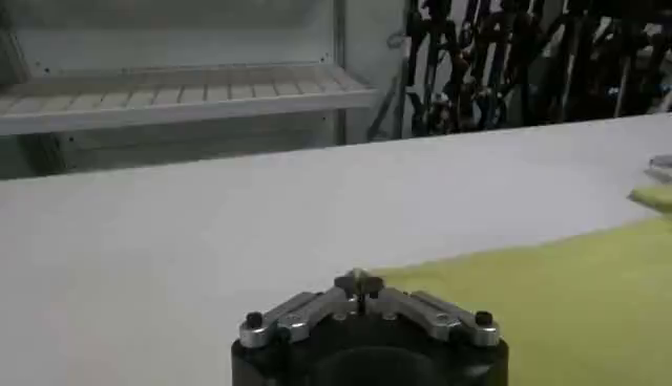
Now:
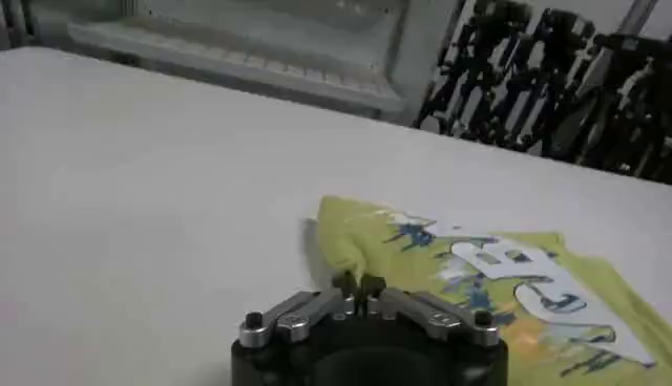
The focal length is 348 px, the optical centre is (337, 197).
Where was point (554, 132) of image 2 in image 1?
[527, 73]
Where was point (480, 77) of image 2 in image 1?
[443, 40]
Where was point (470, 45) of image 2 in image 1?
[424, 7]
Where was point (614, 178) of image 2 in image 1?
[657, 121]
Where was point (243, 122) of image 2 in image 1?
[210, 220]
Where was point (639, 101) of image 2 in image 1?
[607, 17]
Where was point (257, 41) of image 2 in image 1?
[186, 68]
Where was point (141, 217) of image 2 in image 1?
out of view
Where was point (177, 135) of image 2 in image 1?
[118, 298]
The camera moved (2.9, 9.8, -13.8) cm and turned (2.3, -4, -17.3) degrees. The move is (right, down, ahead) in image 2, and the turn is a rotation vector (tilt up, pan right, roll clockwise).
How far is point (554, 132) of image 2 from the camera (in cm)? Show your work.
Same point in image 1: (527, 73)
Lens distortion: small
Without the rotation = (527, 73) rotated by (-2.3, 4, 17.3) degrees = (585, 151)
Parallax in x = 585 - 554 = 31 px
Pixels from centre = 585 - 337 = 248 px
Depth = (focal length * move right - pixels from centre * move ahead) / parallax = (348 * 2.9 - 248 * (-13.8)) / 31 = (1009.2 - (-3422.4)) / 31 = 4431.6 / 31 = 143.0 cm
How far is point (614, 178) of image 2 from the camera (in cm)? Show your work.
Same point in image 1: (657, 121)
Lens distortion: small
Without the rotation = (657, 121) rotated by (-2.3, 4, 17.3) degrees = (711, 239)
Parallax in x = 711 - 614 = 97 px
Pixels from centre = 711 - 337 = 374 px
Depth = (focal length * move right - pixels from centre * move ahead) / parallax = (348 * 2.9 - 374 * (-13.8)) / 97 = (1009.2 - (-5161.2)) / 97 = 6170.4 / 97 = 63.6 cm
